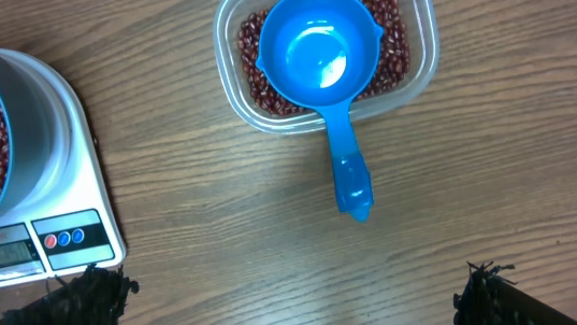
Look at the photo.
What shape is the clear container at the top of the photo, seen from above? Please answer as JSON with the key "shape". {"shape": "rectangle with rounded corners"}
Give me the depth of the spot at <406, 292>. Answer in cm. Approx. 35.0 centimeters.
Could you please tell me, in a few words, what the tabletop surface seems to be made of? Wood or wood-look laminate
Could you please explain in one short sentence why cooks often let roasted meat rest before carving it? Resting helps the meat keep more of its juices when it is cut.
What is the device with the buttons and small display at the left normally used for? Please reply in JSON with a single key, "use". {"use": "weighing ingredients or other small items"}
